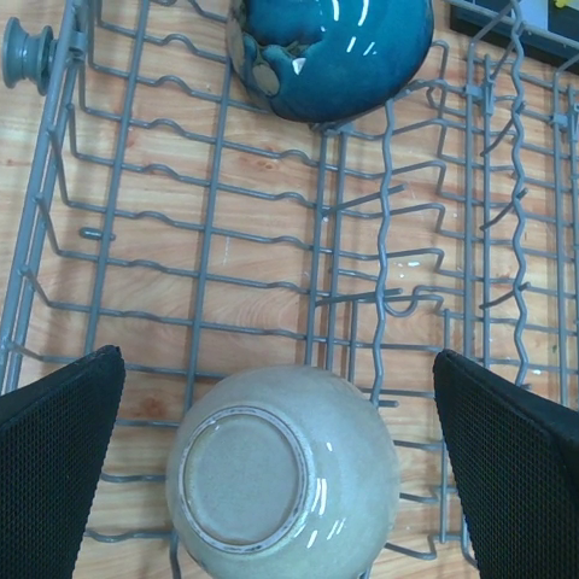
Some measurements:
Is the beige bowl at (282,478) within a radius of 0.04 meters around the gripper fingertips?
no
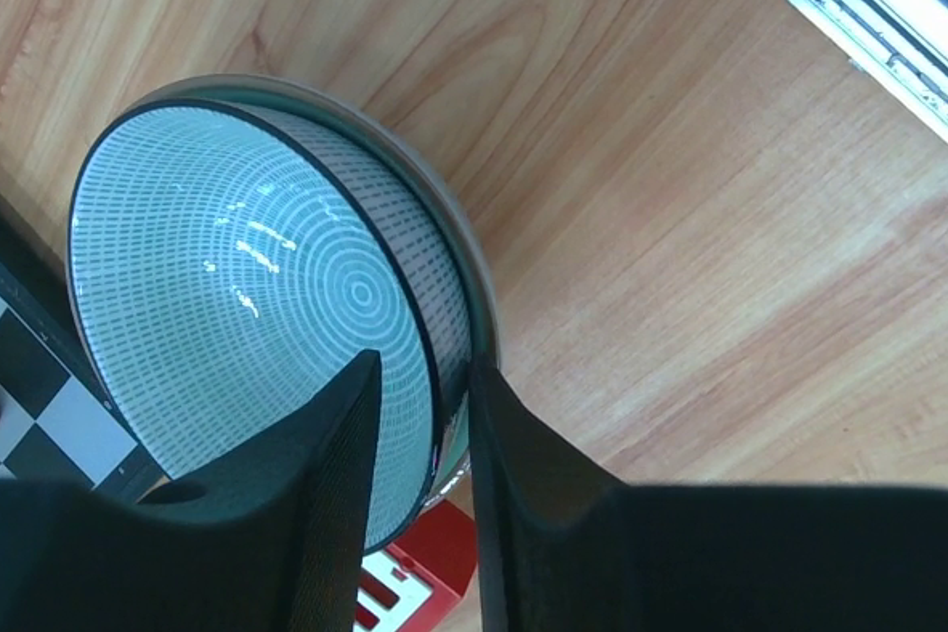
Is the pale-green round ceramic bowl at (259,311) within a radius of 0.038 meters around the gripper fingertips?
no
